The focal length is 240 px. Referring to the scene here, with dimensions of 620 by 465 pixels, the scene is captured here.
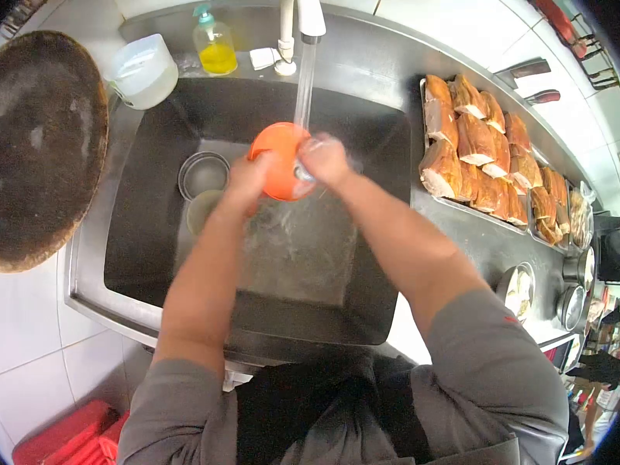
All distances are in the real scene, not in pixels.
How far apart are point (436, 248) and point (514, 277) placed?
1.169ft

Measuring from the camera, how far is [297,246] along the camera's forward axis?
2.390 ft

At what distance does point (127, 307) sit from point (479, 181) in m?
0.766

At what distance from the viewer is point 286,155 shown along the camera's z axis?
0.407m

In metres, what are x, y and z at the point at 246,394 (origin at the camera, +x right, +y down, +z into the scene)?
(-0.104, 0.276, 0.326)

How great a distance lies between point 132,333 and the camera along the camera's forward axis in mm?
353

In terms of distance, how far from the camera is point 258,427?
0.968ft

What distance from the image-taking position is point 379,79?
468 millimetres

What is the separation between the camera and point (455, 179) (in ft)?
1.122

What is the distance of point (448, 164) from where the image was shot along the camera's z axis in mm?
332

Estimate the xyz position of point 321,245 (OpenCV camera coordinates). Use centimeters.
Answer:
(3.5, 4.1, 73.1)

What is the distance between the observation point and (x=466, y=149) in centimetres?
38.6

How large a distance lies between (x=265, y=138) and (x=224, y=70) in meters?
0.246

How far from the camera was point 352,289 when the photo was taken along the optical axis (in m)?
0.730

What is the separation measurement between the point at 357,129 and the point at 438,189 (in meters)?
0.305

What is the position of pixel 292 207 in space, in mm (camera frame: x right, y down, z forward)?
(-53, -77, 726)
